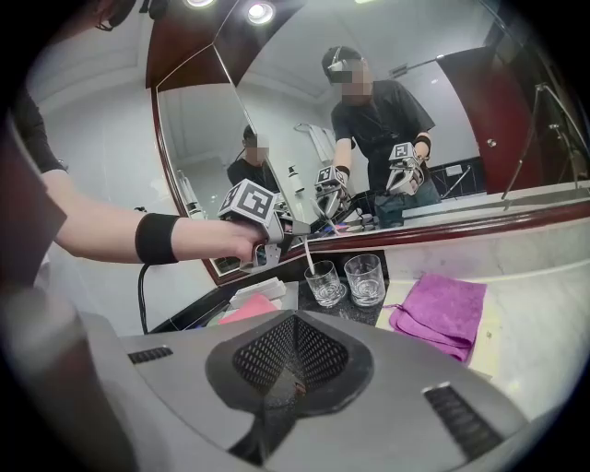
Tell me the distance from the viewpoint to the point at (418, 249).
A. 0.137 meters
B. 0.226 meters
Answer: B
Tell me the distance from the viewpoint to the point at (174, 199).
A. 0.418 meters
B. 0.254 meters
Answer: A
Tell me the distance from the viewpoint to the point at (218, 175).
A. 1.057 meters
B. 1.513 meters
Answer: B
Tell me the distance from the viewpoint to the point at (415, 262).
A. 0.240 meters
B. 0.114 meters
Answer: A
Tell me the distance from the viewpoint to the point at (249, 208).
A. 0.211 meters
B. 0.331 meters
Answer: A
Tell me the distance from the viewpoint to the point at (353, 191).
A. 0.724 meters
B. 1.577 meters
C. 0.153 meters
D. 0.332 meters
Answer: B
